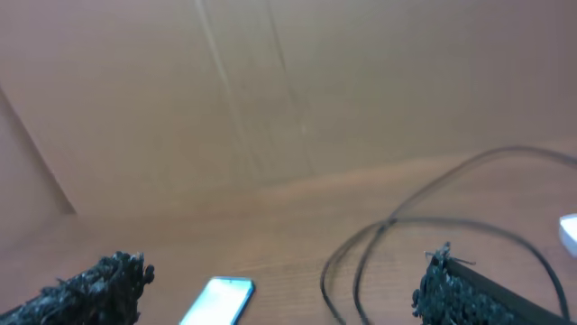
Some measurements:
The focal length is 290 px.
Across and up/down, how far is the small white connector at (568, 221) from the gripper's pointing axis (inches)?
11.5 to the right, then 4.3 down
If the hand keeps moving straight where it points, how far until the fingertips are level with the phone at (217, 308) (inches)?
7.2
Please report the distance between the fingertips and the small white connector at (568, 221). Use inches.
14.1
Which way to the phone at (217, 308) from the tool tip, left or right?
left
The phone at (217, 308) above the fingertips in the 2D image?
no
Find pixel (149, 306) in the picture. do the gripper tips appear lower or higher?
higher
